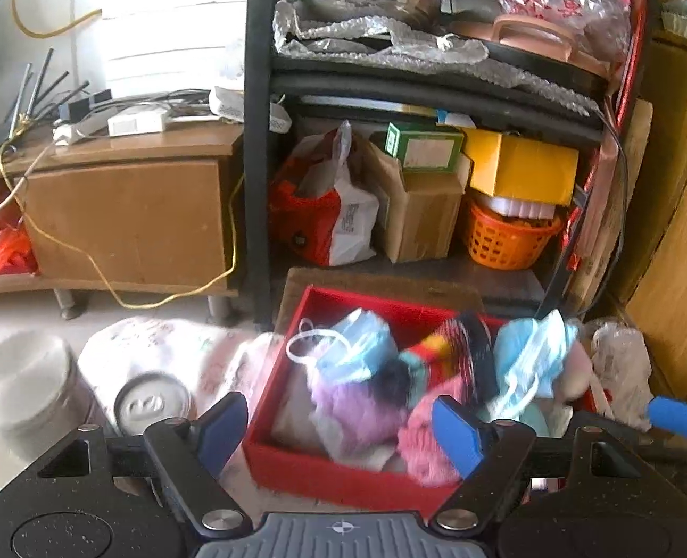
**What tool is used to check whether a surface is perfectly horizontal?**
A spirit level

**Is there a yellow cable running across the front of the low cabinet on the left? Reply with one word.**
Yes

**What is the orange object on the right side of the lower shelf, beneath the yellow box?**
It's an orange plastic basket with holes in its sides.

**The surface at (205,512) and the white-lidded jar located at (30,388): which is further from the camera?**
the white-lidded jar located at (30,388)

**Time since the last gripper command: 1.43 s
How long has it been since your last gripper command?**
It has been 1.43 s since my last gripper command.

**What distance separates the black metal shelf located at (258,138) from the camera? Roughly is fine.**
about 519 mm

**Which sits closer to the camera, the orange basket located at (508,239) or the drink can located at (152,409), in this frame?**
the drink can

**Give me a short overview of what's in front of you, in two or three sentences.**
I'm facing a cluttered storage area, with a red box of knitted items and face masks sitting in front of my gripper. Behind it is a dark shelf holding bags, cardboard boxes and an orange basket. A low wooden cabinet with cables on top stands to the left, and a can stands on the floor side near my gripper.

